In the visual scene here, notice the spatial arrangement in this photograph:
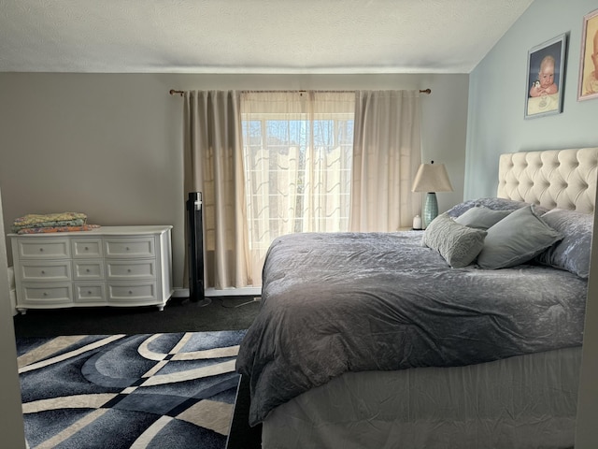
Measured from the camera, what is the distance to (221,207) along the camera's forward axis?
13.8 feet

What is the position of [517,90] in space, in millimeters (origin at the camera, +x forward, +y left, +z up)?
(3469, -1796, 1103)

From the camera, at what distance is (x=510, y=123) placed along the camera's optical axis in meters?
3.57

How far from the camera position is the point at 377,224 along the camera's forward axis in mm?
4324

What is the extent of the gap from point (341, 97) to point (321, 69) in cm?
34

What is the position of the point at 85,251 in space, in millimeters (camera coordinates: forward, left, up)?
(3854, 1952, -243)

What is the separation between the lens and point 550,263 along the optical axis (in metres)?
2.25

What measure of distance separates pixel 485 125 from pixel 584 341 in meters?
3.79

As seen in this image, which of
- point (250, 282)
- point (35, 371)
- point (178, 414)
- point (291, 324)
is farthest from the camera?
point (250, 282)

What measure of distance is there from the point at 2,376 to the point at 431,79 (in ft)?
14.4

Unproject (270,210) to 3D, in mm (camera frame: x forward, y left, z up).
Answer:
(4332, 293, 149)

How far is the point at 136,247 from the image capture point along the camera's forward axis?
3.84 metres

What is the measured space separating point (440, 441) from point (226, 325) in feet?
7.05

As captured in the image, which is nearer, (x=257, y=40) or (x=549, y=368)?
(x=549, y=368)

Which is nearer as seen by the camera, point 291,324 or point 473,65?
point 291,324

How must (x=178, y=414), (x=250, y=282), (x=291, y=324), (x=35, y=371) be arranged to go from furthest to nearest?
(x=250, y=282) > (x=35, y=371) > (x=178, y=414) > (x=291, y=324)

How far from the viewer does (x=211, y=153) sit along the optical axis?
4203 mm

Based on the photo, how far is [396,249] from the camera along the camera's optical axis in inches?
110

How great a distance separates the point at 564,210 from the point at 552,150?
0.72 metres

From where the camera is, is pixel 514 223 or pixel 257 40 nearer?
pixel 514 223

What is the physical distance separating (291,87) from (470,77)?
1.82 meters

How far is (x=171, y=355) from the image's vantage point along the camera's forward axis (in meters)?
2.99

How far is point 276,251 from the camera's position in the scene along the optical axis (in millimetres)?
2891
